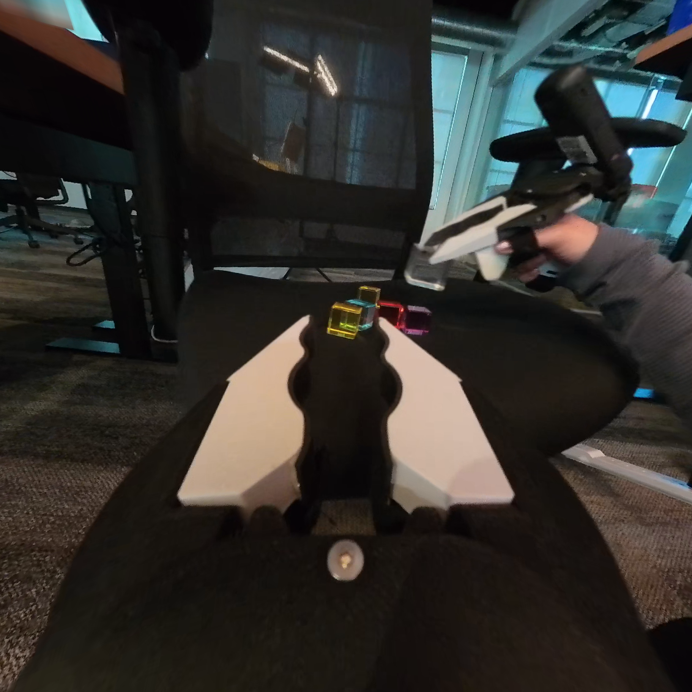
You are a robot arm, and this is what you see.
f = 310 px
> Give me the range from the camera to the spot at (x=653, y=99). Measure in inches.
171.7 in
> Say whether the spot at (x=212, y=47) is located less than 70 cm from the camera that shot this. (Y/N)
Y
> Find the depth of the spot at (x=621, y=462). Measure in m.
0.704 m
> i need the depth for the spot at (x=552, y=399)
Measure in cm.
26.3 cm
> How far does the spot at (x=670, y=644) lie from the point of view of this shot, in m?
0.287 m
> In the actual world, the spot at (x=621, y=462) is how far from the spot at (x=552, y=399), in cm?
68.2 cm
